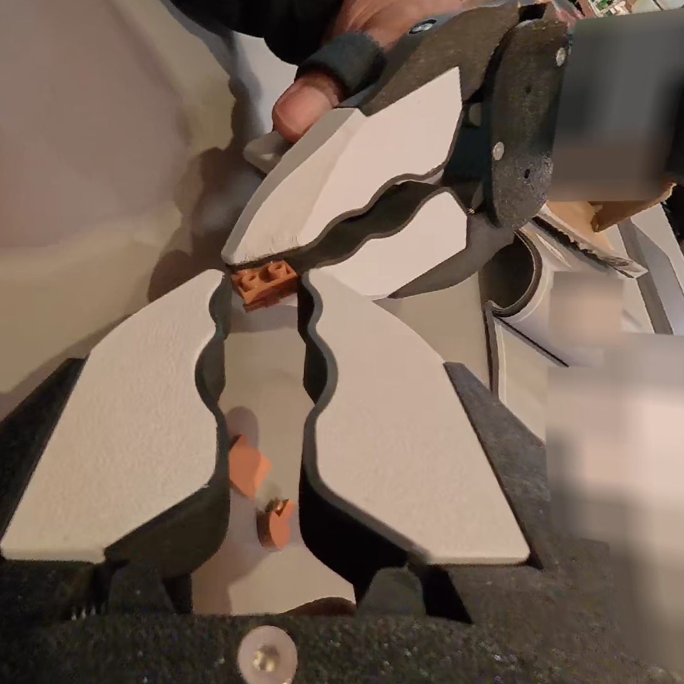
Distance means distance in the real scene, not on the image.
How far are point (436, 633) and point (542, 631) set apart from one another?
1.4 cm

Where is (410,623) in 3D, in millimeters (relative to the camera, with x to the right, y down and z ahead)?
(6, 29, 56)

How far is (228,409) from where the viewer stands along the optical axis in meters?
0.18

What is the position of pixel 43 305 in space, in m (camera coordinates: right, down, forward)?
(-0.096, -0.012, 0.147)

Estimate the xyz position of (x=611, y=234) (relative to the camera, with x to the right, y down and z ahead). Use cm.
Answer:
(28.4, -12.0, 59.1)

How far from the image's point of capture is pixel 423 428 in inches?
3.36

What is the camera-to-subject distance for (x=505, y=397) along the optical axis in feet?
0.97

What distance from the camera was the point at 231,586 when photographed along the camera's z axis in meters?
0.16

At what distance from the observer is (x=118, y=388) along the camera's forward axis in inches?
3.27

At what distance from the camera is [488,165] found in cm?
18.4

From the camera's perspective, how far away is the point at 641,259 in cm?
63.0

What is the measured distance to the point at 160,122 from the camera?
211 mm

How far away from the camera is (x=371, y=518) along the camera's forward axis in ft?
0.23
